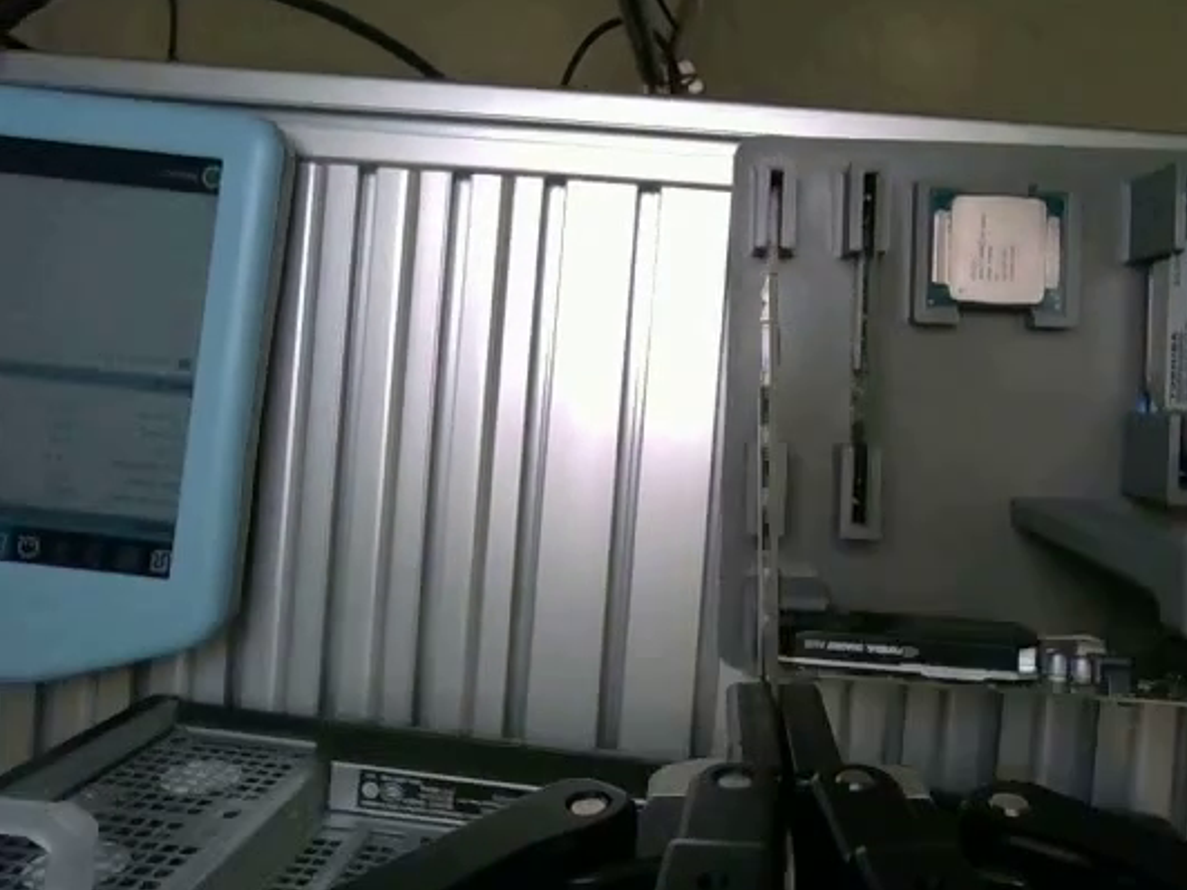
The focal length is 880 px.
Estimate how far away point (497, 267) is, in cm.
37.1
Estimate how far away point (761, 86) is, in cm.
120.9
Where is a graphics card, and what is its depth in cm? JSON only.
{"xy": [908, 645], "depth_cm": 28.5}
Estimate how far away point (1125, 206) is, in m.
0.358
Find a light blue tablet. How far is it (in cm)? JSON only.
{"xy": [106, 349], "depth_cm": 34.2}
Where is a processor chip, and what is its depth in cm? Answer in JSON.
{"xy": [1000, 247], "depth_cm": 34.5}
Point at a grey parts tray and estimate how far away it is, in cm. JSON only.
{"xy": [977, 441], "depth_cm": 35.7}
